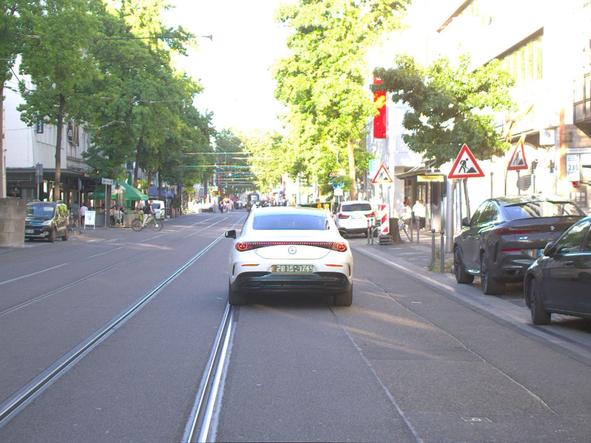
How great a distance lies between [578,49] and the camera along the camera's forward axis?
36.1 m

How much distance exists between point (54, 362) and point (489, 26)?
43380 millimetres

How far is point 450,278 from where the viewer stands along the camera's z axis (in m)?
26.0

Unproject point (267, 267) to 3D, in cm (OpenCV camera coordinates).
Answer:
(-39, 63, 1750)

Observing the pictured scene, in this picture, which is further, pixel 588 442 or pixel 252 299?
pixel 252 299

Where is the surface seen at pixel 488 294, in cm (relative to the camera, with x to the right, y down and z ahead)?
(330, 124, 2171)

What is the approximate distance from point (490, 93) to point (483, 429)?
21.0m

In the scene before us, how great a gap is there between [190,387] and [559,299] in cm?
714

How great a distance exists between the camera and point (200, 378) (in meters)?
10.8

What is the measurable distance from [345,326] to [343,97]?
48981 millimetres

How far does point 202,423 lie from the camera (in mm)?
8634

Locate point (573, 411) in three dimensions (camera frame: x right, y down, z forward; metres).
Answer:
(2.05, 1.39, 9.38)

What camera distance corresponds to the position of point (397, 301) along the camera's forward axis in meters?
19.9

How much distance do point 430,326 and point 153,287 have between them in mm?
8088

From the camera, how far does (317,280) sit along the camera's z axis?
17391 millimetres

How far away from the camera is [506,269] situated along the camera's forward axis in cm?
2127

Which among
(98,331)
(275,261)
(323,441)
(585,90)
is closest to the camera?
(323,441)

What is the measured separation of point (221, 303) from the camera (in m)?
19.0

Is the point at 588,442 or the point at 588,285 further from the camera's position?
the point at 588,285

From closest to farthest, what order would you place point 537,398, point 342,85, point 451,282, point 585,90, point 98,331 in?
point 537,398
point 98,331
point 451,282
point 585,90
point 342,85

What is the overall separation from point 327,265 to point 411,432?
906cm

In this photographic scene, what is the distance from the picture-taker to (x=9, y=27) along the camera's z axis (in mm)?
43568

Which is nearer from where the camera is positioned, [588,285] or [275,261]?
[588,285]
